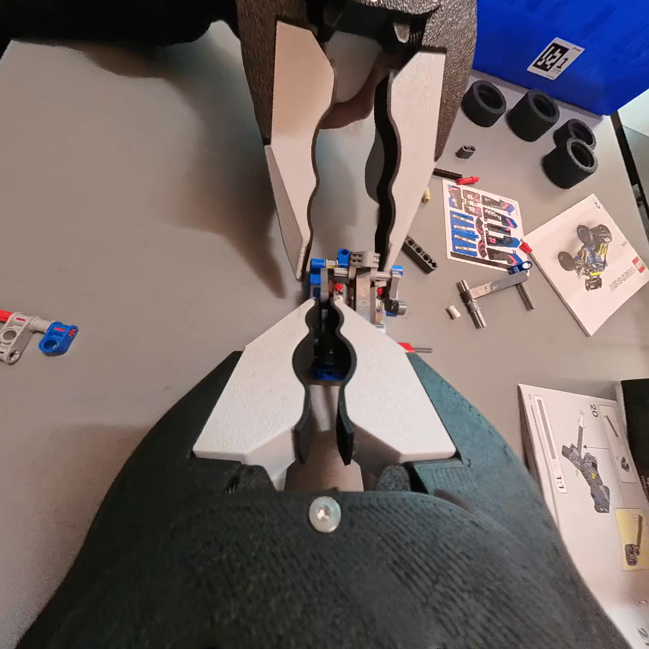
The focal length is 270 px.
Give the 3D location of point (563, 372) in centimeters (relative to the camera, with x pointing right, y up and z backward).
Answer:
(19.6, -3.9, -22.3)

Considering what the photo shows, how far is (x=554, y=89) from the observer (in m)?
0.319

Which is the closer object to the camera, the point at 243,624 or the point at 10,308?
the point at 243,624

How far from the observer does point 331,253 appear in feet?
0.631

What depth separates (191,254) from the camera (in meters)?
0.165

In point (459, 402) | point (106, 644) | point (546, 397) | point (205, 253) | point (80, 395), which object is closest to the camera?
point (106, 644)

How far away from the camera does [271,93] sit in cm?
11.2

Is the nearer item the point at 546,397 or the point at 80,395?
the point at 80,395

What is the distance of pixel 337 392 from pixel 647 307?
1.120 feet

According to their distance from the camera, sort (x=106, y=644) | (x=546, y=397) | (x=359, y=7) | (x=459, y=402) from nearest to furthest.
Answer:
(x=106, y=644), (x=459, y=402), (x=359, y=7), (x=546, y=397)

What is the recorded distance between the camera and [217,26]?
0.215 meters

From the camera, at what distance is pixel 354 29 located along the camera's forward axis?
11.7cm

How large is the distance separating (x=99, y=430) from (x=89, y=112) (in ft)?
0.628

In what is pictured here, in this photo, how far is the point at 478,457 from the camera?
0.063 m

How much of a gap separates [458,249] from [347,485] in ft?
0.643

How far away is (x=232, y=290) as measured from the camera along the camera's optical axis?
0.167 metres

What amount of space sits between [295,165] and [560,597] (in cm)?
15.0

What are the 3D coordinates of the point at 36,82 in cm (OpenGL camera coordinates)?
(-17.5, 14.7, -16.5)

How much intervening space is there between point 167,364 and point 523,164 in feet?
1.213

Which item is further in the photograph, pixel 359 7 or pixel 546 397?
pixel 546 397

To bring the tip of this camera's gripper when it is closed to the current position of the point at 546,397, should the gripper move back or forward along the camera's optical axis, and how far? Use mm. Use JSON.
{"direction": "forward", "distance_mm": 57}

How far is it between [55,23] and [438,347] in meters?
0.320

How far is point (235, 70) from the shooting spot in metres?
0.209

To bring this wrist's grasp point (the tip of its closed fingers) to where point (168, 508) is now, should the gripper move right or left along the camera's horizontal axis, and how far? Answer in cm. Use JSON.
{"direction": "left", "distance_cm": 3.1}

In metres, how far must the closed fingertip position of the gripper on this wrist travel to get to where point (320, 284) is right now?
0.017

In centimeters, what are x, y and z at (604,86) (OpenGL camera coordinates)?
(32.3, 27.5, -31.4)

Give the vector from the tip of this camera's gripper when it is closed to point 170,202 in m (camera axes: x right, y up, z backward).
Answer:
(-0.096, 0.061, -0.017)
